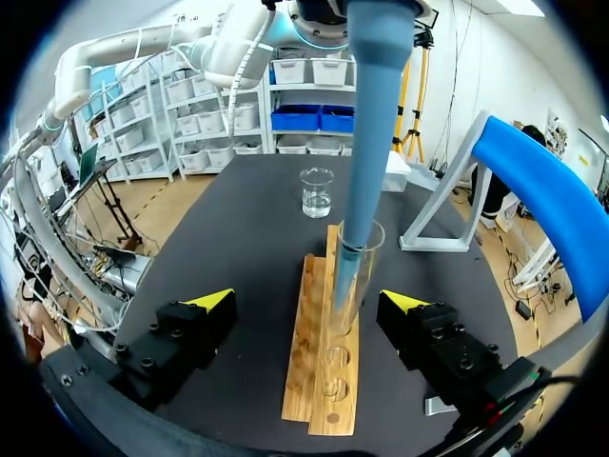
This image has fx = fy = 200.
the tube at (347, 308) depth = 118 millimetres.
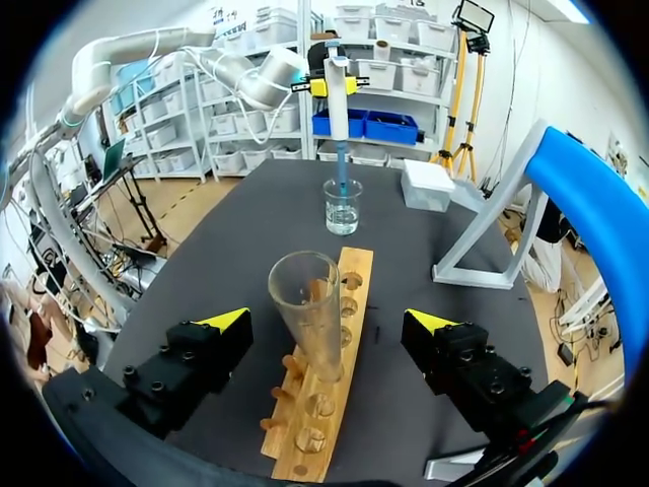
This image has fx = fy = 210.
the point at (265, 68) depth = 373 millimetres.
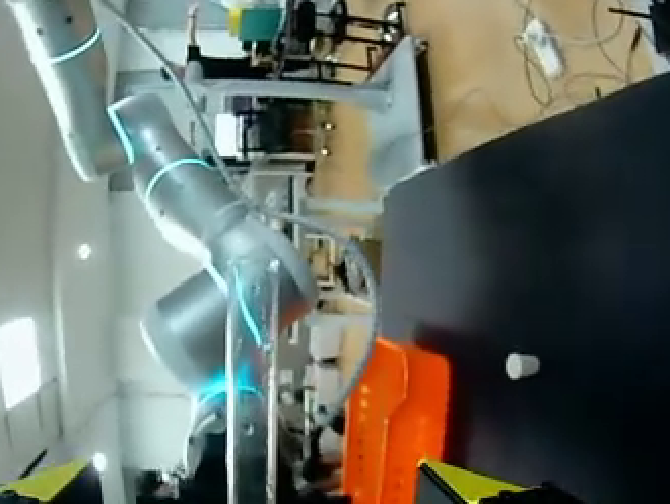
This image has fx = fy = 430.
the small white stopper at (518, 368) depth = 339 millimetres.
